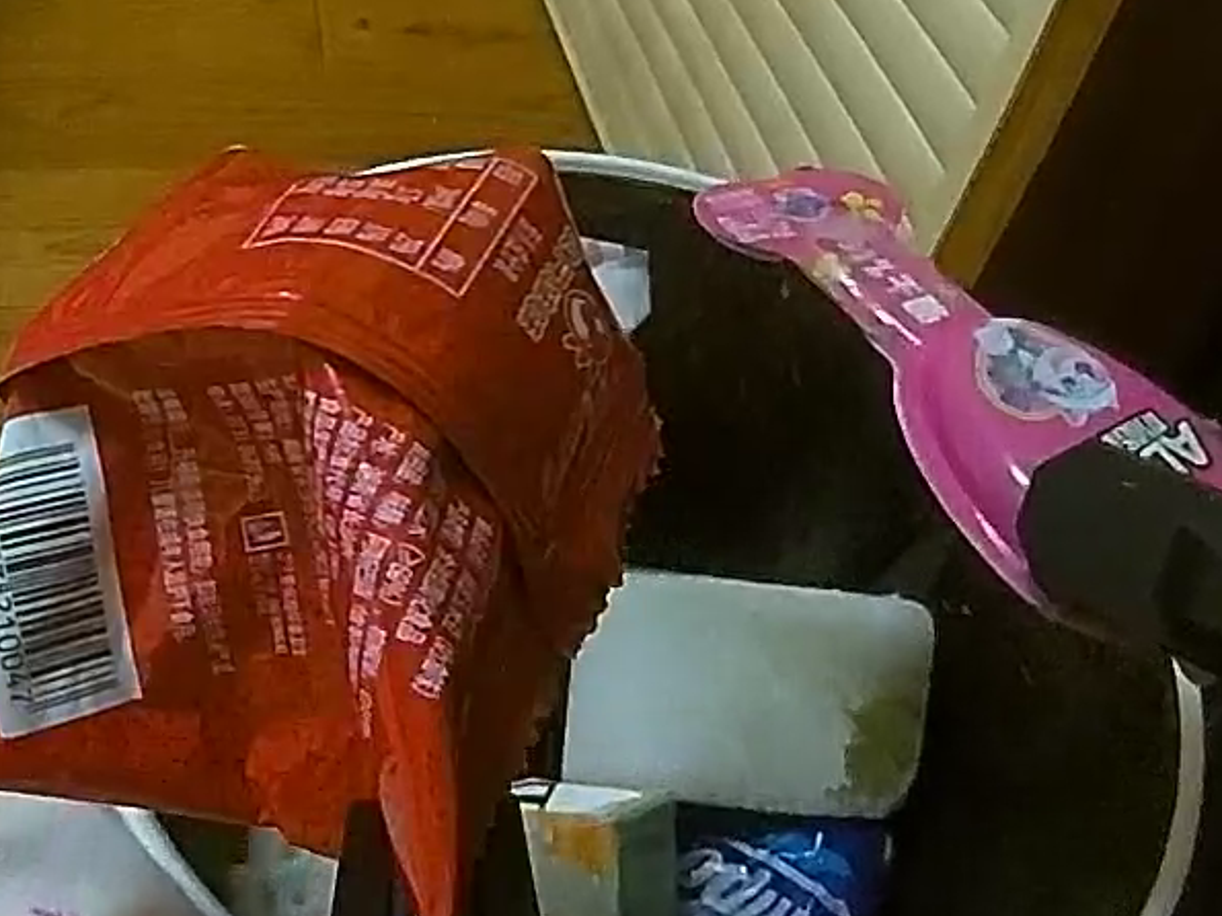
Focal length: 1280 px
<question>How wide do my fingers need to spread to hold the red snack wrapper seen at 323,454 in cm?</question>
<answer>Approx. 5.9 cm.</answer>
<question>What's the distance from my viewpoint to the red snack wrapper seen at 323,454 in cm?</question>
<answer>Approx. 10.3 cm.</answer>
